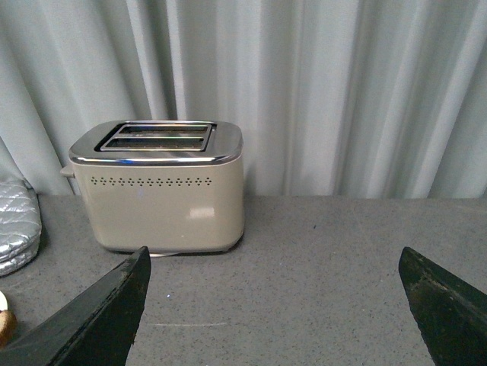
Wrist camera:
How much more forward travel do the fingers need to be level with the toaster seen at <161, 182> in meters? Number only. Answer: 0.287
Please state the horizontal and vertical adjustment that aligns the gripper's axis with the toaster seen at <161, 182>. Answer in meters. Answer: 0.122 left, 0.133 down
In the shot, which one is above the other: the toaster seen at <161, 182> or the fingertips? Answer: the toaster seen at <161, 182>
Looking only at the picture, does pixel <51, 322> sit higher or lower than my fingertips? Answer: lower
